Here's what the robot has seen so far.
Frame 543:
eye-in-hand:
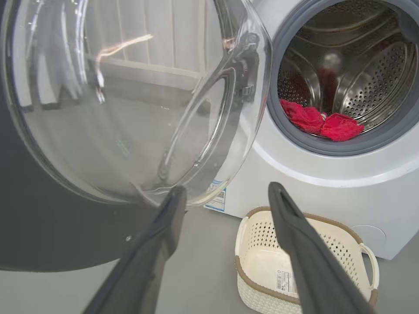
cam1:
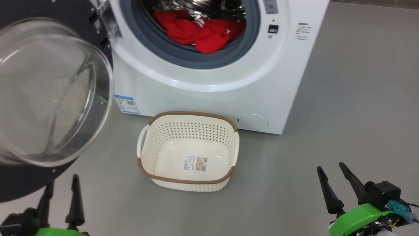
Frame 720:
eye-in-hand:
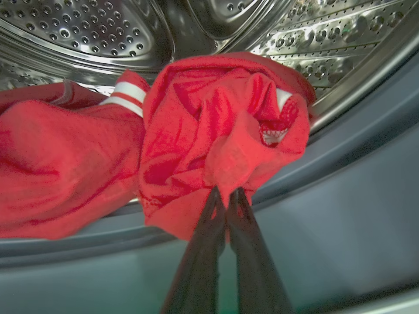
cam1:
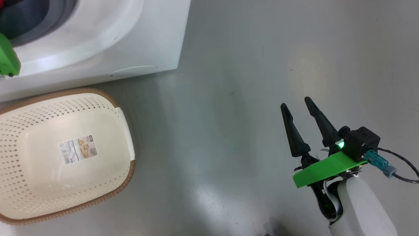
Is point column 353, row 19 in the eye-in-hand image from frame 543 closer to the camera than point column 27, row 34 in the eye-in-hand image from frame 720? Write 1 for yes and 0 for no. 0
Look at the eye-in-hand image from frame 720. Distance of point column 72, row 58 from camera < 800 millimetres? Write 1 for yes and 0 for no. 1
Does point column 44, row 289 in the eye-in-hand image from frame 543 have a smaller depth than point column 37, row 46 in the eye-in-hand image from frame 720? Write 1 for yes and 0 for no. 0
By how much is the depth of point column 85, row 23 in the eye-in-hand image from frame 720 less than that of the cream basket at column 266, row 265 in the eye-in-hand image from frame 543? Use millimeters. 217 millimetres
